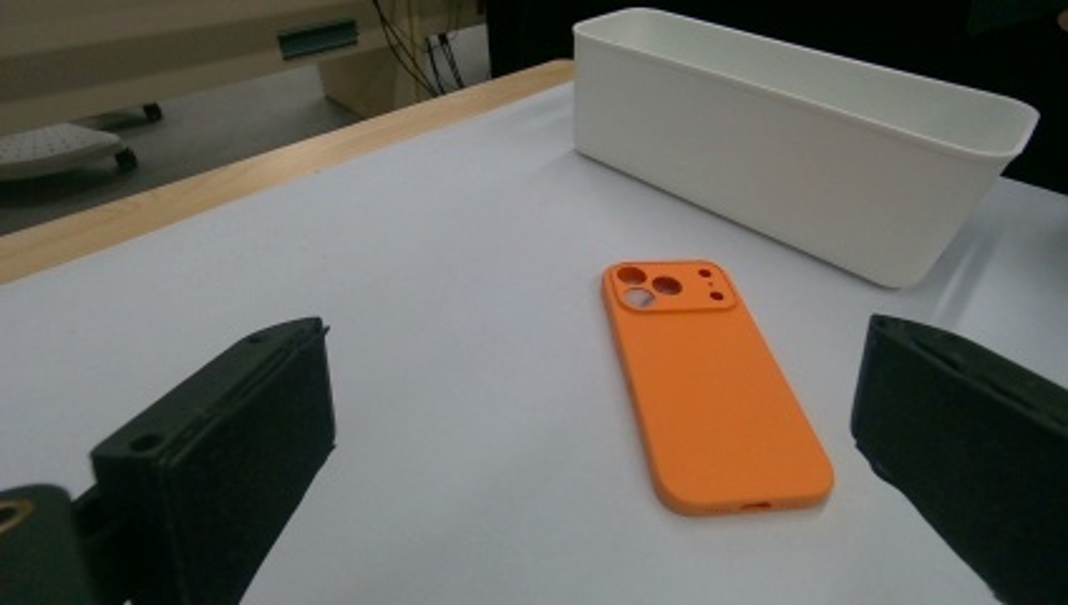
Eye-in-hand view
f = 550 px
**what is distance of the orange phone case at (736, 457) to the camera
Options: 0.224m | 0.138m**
0.224m

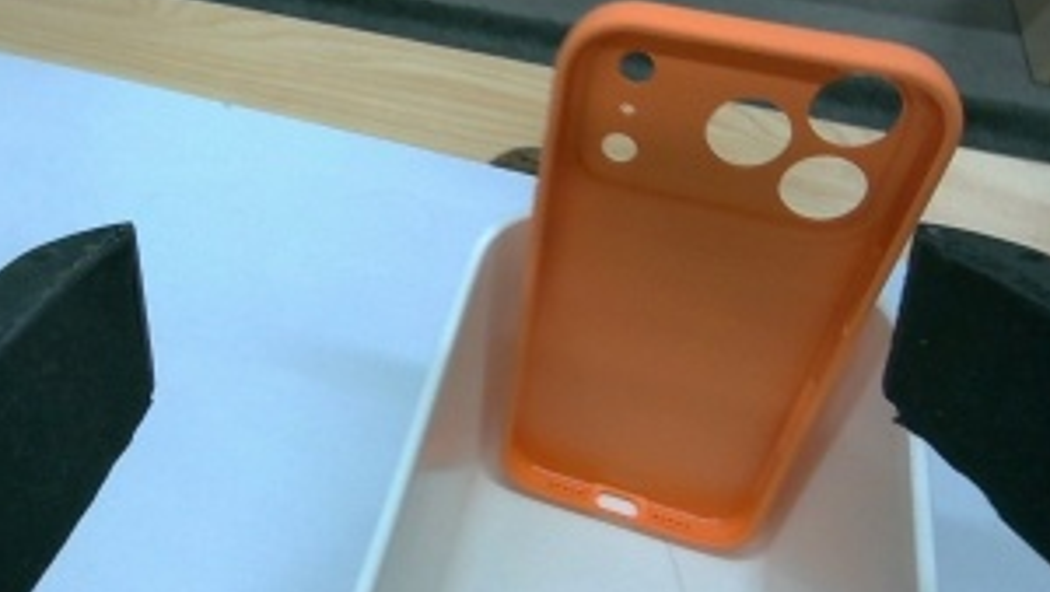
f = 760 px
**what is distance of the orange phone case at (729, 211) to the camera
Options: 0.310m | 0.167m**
0.167m

